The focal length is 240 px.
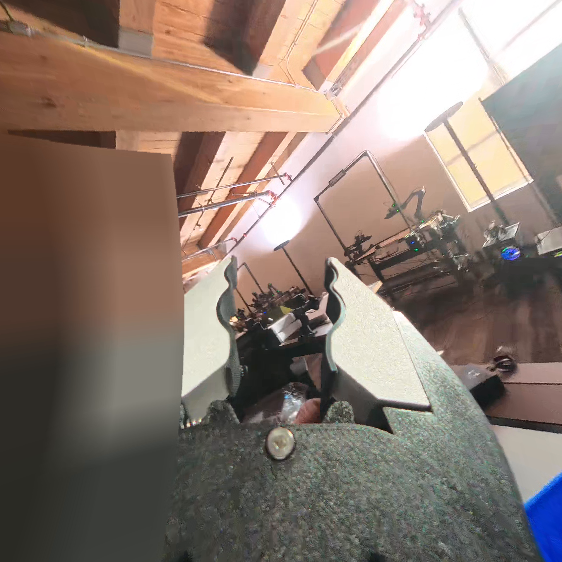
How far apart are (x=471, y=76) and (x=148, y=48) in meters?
3.24

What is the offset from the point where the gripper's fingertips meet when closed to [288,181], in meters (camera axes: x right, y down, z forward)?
(0.148, -1.935, 4.474)

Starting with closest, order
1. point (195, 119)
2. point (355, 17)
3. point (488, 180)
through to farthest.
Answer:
point (195, 119)
point (355, 17)
point (488, 180)

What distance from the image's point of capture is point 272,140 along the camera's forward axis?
3.88 m

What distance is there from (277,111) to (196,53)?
0.83m

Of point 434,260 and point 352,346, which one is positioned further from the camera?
point 434,260

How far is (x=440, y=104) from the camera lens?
2.83m

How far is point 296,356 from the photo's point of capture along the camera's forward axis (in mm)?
1645

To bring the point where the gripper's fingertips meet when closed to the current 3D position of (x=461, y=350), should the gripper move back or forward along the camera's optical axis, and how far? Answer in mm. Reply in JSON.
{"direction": "forward", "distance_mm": 1761}

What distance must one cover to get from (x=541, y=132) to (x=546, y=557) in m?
3.46

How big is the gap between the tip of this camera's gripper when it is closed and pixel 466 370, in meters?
0.63

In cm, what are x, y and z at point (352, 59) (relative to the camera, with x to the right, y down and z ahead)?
(90.9, -280.9, 299.5)

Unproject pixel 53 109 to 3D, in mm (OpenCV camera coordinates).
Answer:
(-1295, -977, 1344)

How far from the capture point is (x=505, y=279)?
235.4cm

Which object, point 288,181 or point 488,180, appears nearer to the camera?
point 488,180

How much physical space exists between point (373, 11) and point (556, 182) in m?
2.51

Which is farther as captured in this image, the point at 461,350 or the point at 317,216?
the point at 317,216

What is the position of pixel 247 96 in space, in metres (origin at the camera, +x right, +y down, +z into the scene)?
(-0.317, -1.758, 2.247)

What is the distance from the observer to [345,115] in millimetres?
3348

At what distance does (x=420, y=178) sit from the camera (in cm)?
324.4

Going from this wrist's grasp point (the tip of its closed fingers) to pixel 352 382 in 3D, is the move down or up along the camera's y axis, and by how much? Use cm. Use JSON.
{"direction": "down", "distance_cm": 4.4}

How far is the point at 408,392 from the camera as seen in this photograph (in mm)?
65

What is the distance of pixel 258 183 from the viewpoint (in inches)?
190.31

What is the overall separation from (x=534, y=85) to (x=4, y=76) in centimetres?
395.8

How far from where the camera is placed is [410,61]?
2850mm

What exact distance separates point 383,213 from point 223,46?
2766 mm

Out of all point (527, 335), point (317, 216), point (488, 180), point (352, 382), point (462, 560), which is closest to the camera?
point (462, 560)
